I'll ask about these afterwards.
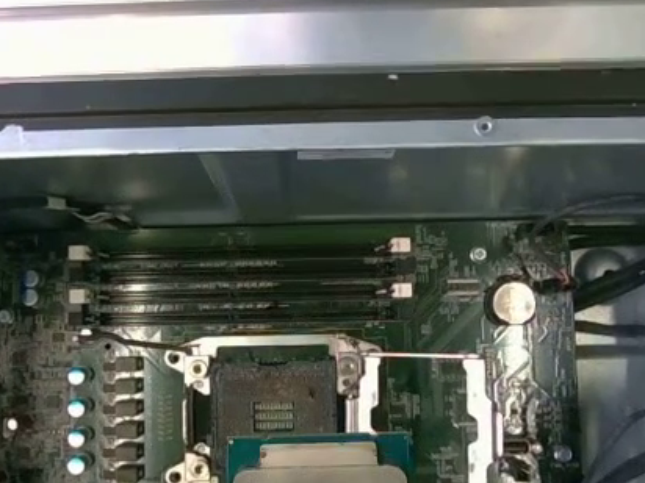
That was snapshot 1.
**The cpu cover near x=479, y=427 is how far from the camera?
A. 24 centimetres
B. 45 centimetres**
A

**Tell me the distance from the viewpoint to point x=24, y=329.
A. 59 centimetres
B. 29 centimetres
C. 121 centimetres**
B

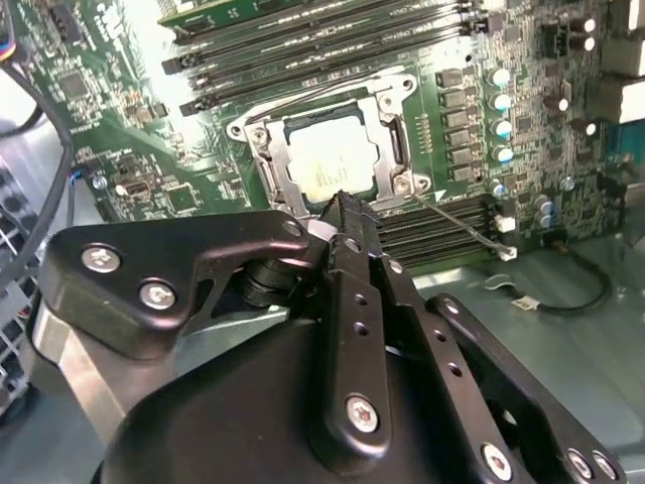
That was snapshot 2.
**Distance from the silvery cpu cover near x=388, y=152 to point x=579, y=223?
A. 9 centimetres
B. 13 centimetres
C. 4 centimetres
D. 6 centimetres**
B

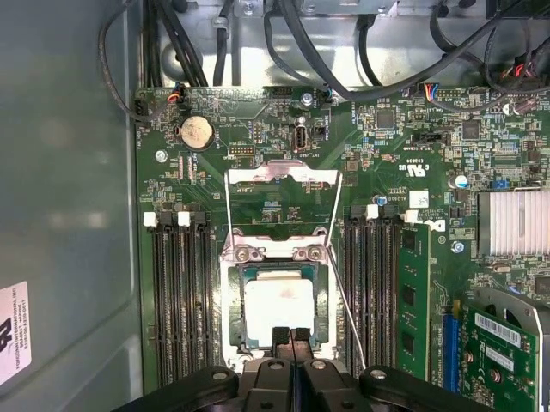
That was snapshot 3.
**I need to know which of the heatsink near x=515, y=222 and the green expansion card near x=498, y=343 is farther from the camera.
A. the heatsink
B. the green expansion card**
A

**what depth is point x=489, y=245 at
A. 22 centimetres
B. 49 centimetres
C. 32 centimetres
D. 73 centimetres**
A

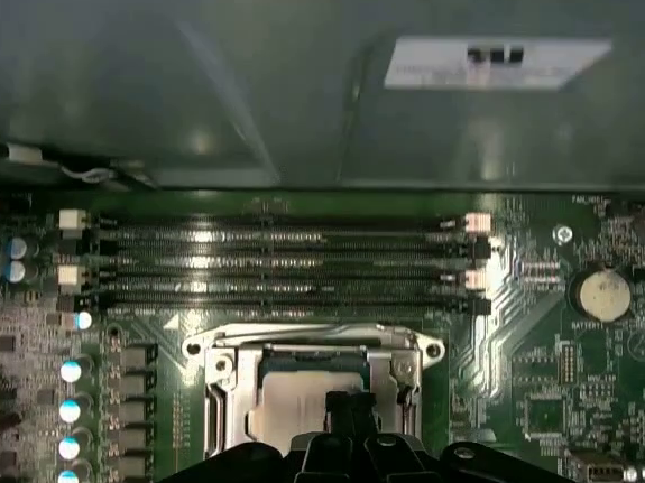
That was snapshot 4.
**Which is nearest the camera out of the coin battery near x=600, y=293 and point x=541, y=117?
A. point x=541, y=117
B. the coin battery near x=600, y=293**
A

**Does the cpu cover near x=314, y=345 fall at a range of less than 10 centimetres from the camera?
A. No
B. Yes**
A

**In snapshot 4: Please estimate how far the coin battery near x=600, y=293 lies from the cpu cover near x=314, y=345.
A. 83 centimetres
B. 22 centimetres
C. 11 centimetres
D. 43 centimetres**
C

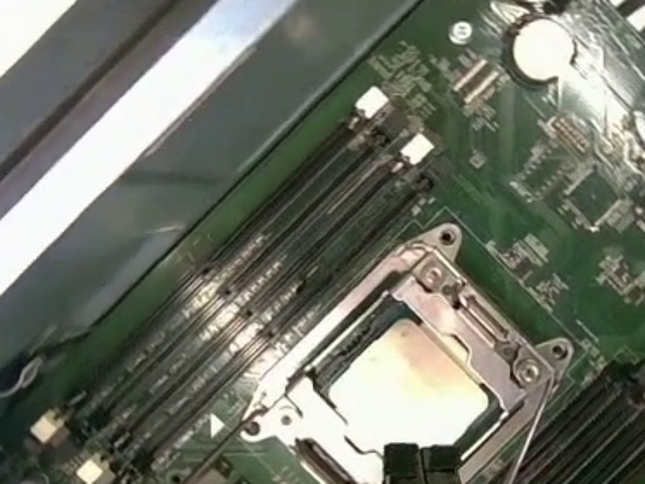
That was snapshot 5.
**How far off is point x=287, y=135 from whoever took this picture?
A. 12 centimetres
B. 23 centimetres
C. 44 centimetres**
B

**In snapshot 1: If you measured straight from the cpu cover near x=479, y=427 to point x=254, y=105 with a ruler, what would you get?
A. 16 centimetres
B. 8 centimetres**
A

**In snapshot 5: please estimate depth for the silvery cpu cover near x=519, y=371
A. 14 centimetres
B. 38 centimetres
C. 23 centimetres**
C

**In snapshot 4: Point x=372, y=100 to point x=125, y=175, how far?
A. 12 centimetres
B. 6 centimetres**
A

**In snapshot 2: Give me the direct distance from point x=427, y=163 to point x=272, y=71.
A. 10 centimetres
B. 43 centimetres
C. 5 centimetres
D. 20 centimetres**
A

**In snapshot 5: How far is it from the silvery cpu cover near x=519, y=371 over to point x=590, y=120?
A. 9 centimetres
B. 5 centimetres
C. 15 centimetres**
A

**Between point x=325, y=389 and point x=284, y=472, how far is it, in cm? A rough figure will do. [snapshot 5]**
3 centimetres

